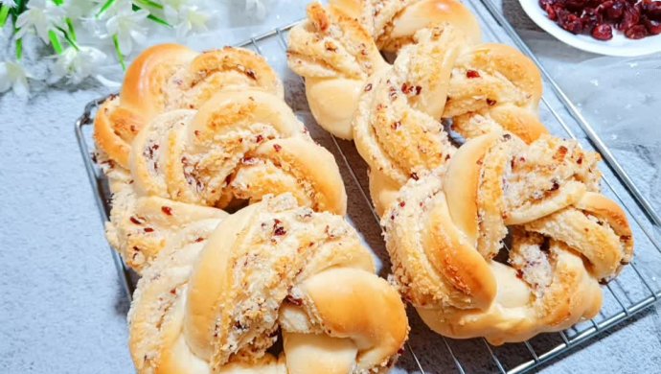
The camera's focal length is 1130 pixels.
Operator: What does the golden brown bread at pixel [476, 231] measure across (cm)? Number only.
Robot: 9.8
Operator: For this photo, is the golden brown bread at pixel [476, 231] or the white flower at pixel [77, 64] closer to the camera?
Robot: golden brown bread
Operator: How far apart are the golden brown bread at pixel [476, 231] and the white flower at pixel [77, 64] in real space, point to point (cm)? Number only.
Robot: 23.2
